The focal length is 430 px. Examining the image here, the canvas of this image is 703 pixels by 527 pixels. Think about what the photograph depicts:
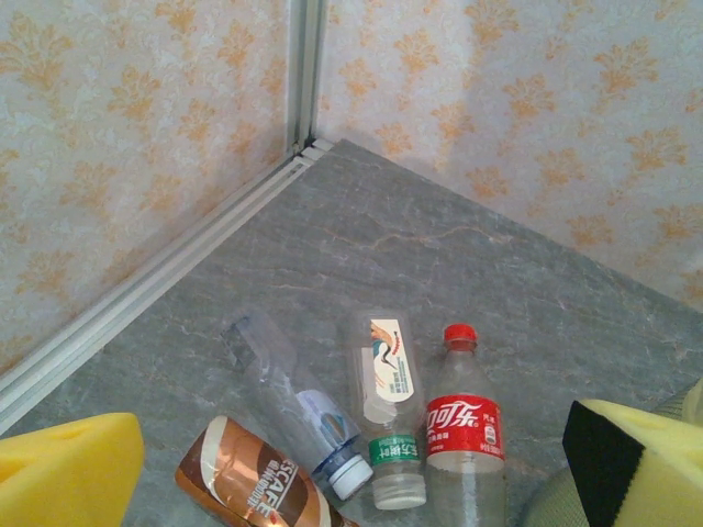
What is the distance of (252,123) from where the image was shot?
579 millimetres

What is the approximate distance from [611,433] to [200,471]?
0.290 meters

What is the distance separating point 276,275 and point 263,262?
0.023 metres

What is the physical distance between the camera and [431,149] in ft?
1.945

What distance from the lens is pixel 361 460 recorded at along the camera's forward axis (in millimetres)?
336

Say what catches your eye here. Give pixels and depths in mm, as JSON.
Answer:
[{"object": "red-labelled bottle", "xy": [467, 432], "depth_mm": 339}]

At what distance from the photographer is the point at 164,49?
40.3 centimetres

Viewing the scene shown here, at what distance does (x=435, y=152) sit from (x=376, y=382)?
358mm

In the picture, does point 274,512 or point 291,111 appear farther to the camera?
point 291,111

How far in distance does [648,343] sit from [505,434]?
22.7 cm

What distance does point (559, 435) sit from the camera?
1.341 feet

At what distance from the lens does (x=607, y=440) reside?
7.8 cm

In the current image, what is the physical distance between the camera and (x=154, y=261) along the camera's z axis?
0.524 m

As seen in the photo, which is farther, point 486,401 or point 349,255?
point 349,255

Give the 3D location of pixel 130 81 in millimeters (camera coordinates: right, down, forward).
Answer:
(-196, -166, 388)

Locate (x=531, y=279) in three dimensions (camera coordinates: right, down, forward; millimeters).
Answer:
(227, 18, 529)

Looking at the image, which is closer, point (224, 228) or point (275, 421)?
point (275, 421)

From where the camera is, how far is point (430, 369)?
43.5 centimetres
